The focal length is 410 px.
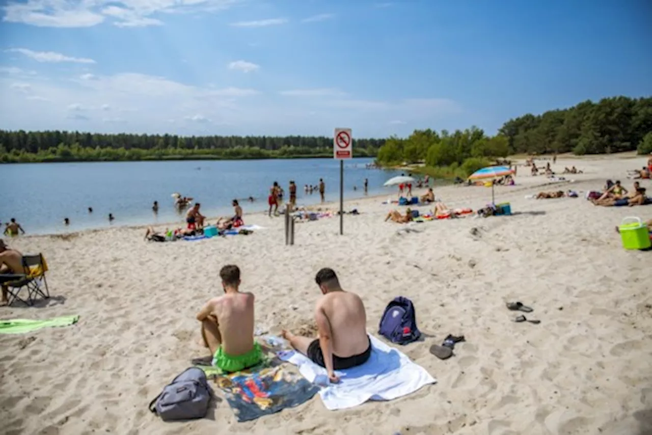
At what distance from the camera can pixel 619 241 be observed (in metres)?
9.02

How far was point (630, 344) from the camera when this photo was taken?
4.60m

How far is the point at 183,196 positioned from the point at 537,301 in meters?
36.8

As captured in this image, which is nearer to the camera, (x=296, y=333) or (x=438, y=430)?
(x=438, y=430)

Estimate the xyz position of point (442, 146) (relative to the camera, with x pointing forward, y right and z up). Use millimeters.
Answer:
(65000, 18481, 11153)

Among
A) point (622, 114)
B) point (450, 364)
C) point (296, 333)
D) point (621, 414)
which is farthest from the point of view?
point (622, 114)

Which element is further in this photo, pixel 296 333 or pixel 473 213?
pixel 473 213

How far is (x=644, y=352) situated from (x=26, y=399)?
631 centimetres

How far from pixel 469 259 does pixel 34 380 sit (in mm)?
7552

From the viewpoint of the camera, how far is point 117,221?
83.3 ft

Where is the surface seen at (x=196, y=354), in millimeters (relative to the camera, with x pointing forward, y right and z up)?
(4898, -1544, -1629)

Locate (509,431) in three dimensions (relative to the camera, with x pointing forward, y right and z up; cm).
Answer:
(331, 147, -172)

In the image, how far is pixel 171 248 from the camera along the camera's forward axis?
466 inches

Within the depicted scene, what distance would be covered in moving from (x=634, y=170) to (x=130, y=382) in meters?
37.6

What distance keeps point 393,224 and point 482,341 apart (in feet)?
31.0

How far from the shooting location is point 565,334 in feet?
16.3

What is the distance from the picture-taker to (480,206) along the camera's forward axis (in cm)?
1919

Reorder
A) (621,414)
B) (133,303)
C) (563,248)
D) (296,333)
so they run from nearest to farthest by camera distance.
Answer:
(621,414)
(296,333)
(133,303)
(563,248)

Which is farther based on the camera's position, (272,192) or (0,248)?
(272,192)

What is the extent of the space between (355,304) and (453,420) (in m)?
1.35

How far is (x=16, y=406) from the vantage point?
12.5 ft

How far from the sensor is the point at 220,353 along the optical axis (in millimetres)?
4484

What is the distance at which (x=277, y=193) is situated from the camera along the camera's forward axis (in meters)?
22.8
